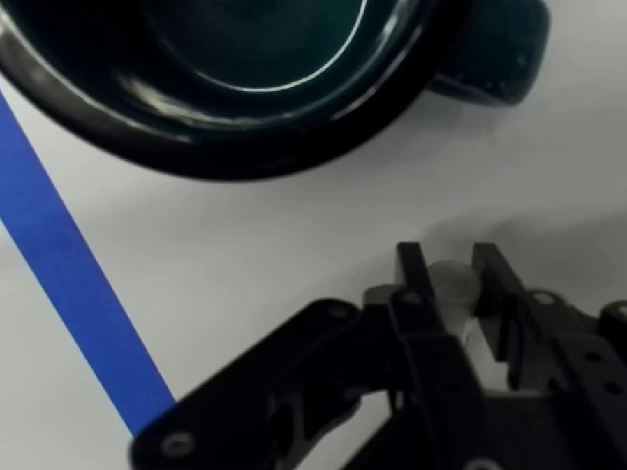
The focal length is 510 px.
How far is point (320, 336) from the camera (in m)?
0.110
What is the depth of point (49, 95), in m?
0.096
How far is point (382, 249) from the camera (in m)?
0.211
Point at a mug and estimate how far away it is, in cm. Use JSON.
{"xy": [225, 72], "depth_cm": 17.6}
